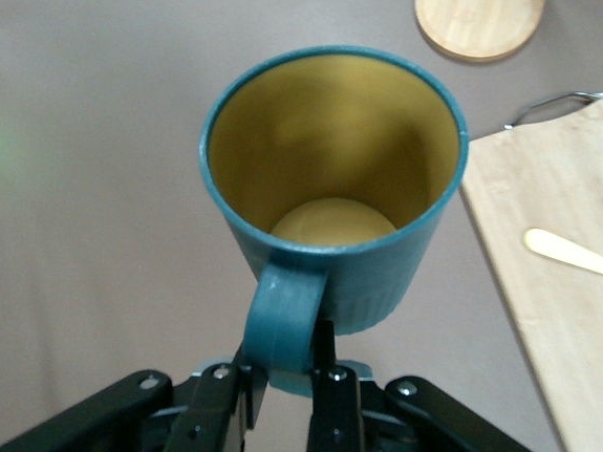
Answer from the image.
Would you say the cup located at <332, 148> is wider than 3 cm?
Yes
Please tell me how long the cup located at <332, 148> is. Report lengths in centimetres.
close to 11.1 cm
